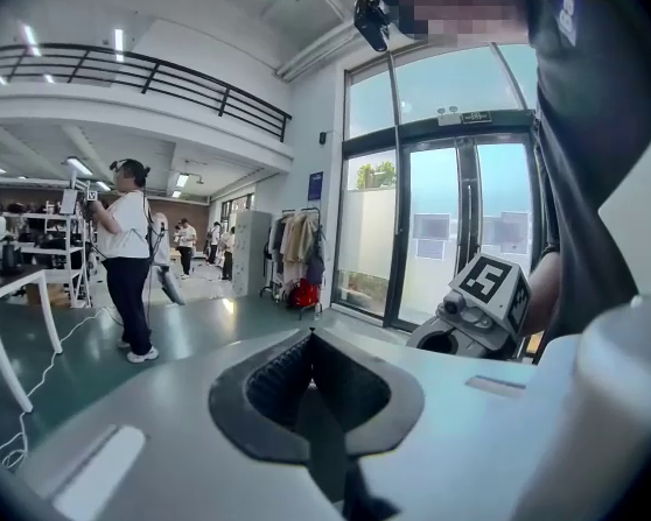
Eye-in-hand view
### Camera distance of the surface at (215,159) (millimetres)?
2733

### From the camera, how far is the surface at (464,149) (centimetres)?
148.7

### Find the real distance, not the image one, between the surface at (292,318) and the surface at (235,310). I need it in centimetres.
80.9

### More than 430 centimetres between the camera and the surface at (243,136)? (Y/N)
N

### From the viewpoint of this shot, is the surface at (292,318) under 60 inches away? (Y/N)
N

